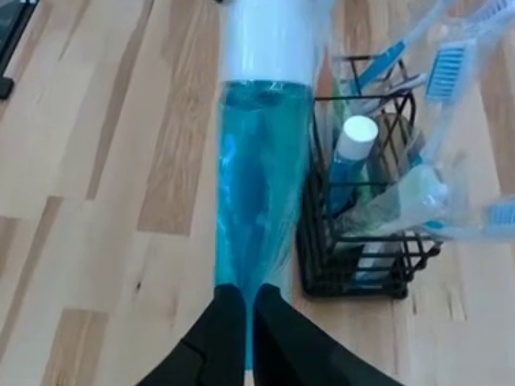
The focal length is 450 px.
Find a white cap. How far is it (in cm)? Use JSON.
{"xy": [269, 23], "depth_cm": 9.6}
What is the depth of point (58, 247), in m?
0.378
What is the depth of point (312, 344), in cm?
7.4
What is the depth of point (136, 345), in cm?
33.6
